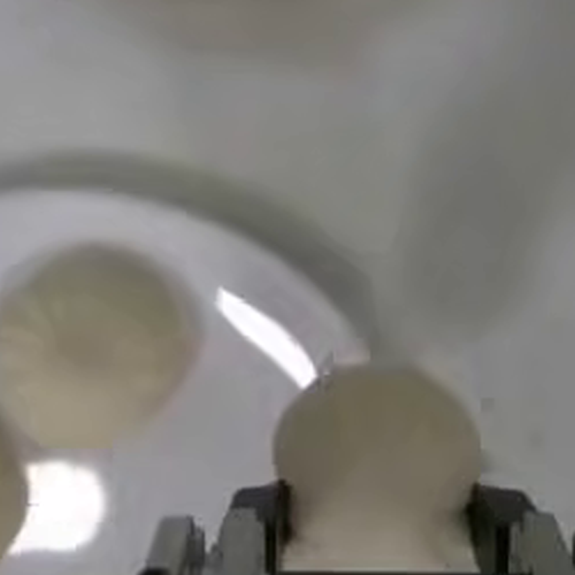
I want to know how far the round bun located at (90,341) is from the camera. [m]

Roughly 0.385 m

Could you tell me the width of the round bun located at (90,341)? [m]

Roughly 0.101 m

